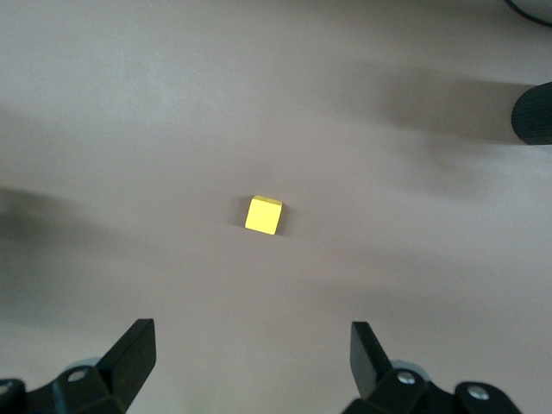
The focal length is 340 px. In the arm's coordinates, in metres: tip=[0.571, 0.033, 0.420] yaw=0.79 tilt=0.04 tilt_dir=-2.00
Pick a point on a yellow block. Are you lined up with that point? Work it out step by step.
Yellow block: at (265, 210)
Going straight down, the gripper lands at: (278, 214)
Error right in the image ≈ -0.022 m
Error up in the image ≈ 0.006 m
Image right, in the arm's axes = (cos(yaw), sin(yaw)) = (cos(0.79), sin(0.79)) = (0.704, 0.710)
Image up, in the arm's axes = (-sin(yaw), cos(yaw)) = (-0.710, 0.704)
Move = error right × image right + error up × image up = -0.022 × (0.704, 0.710) + 0.006 × (-0.710, 0.704) = (-0.020, -0.011) m
Goal = tip + move = (0.571, 0.033) + (-0.020, -0.011) = (0.551, 0.022) m
Distance to move = √((-0.020)² + (-0.011)²) = 0.023 m
Lined up (within 0.02 m)? 0.023 ≥ 0.02, so no
